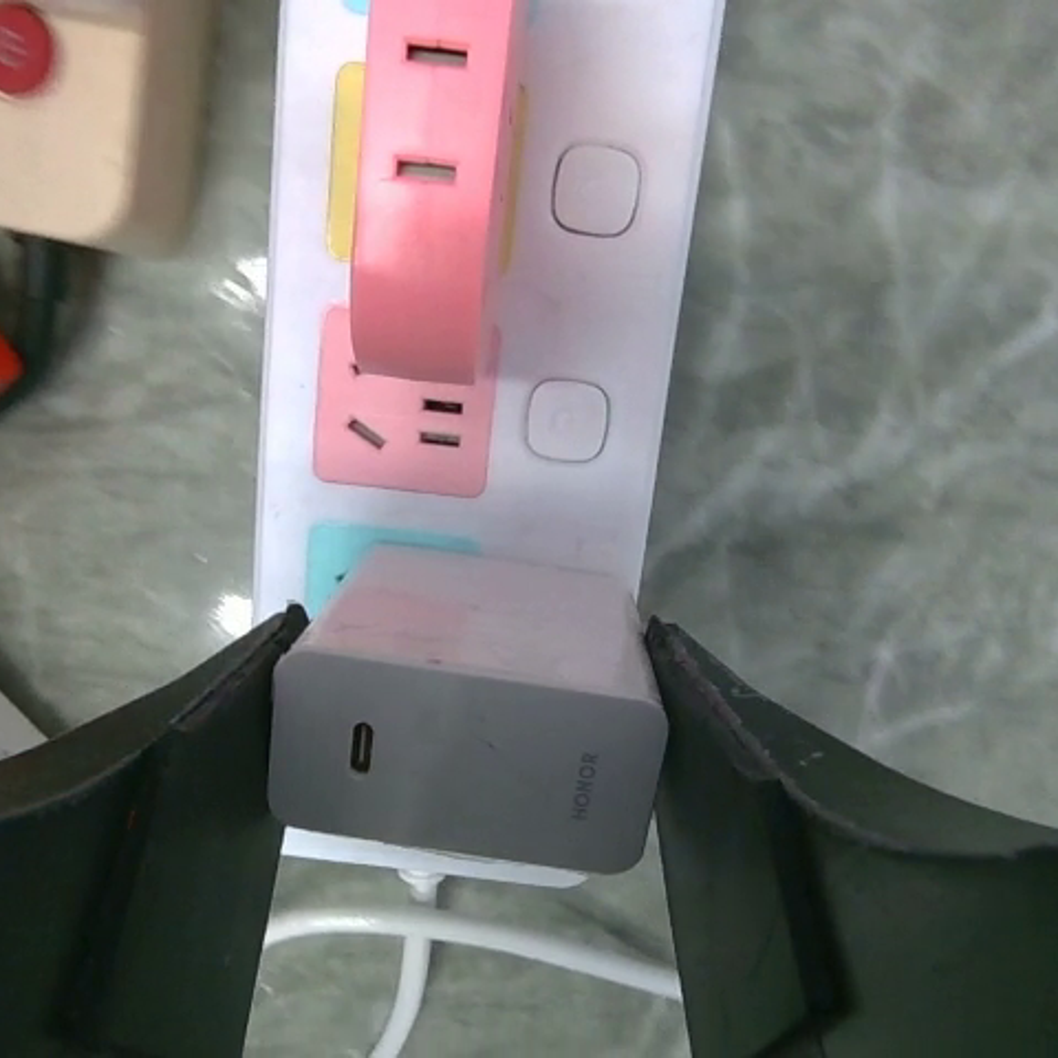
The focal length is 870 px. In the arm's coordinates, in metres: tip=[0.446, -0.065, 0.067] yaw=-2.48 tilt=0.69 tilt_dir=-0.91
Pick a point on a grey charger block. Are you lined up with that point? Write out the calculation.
Grey charger block: at (463, 717)
Spot straight below the gripper: (478, 637)
Offset right in the picture ≈ 0.000 m
Offset up in the picture ≈ 0.000 m
Picture right, in the arm's axes = (cos(yaw), sin(yaw)) = (cos(-2.48), sin(-2.48)) = (-0.789, -0.614)
Picture up, in the arm's axes = (-sin(yaw), cos(yaw)) = (0.614, -0.789)
Move = offset right × picture right + offset up × picture up = 0.000 × (-0.789, -0.614) + 0.000 × (0.614, -0.789) = (0.000, 0.000) m
New position = tip + move = (0.446, -0.065) + (0.000, 0.000) = (0.446, -0.065) m
Length of the move = √(0.000² + 0.000²) = 0.000 m
Lined up (within 0.02 m)? 0.000 < 0.02, so yes
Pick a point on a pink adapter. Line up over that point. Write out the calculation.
Pink adapter: at (435, 199)
Spot straight below the gripper: (478, 637)
Offset right in the picture ≈ -0.005 m
Offset up in the picture ≈ 0.069 m
Picture right, in the arm's axes = (cos(yaw), sin(yaw)) = (cos(-2.48), sin(-2.48)) = (-0.789, -0.614)
Picture up, in the arm's axes = (-sin(yaw), cos(yaw)) = (0.614, -0.789)
Move = offset right × picture right + offset up × picture up = -0.005 × (-0.789, -0.614) + 0.069 × (0.614, -0.789) = (0.046, -0.051) m
New position = tip + move = (0.446, -0.065) + (0.046, -0.051) = (0.492, -0.116) m
Length of the move = √(0.046² + (-0.051)²) = 0.069 m
Lined up to begin with (within 0.02 m)? 0.069 ≥ 0.02, so no
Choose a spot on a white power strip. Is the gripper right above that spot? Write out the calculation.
White power strip: at (640, 331)
Spot straight below the gripper: (478, 637)
Offset right in the picture ≈ 0.029 m
Offset up in the picture ≈ 0.052 m
Picture right, in the arm's axes = (cos(yaw), sin(yaw)) = (cos(-2.48), sin(-2.48)) = (-0.789, -0.614)
Picture up, in the arm's axes = (-sin(yaw), cos(yaw)) = (0.614, -0.789)
Move = offset right × picture right + offset up × picture up = 0.029 × (-0.789, -0.614) + 0.052 × (0.614, -0.789) = (0.009, -0.059) m
New position = tip + move = (0.446, -0.065) + (0.009, -0.059) = (0.455, -0.124) m
Length of the move = √(0.009² + (-0.059)²) = 0.060 m
Lined up (within 0.02 m)? 0.060 ≥ 0.02, so no
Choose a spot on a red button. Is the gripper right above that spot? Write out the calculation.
Red button: at (14, 49)
Spot straight below the gripper: (478, 637)
Offset right in the picture ≈ -0.084 m
Offset up in the picture ≈ 0.101 m
Picture right, in the arm's axes = (cos(yaw), sin(yaw)) = (cos(-2.48), sin(-2.48)) = (-0.789, -0.614)
Picture up, in the arm's axes = (-sin(yaw), cos(yaw)) = (0.614, -0.789)
Move = offset right × picture right + offset up × picture up = -0.084 × (-0.789, -0.614) + 0.101 × (0.614, -0.789) = (0.128, -0.028) m
New position = tip + move = (0.446, -0.065) + (0.128, -0.028) = (0.574, -0.093) m
Length of the move = √(0.128² + (-0.028)²) = 0.131 m
Lined up (within 0.02 m)? 0.131 ≥ 0.02, so no
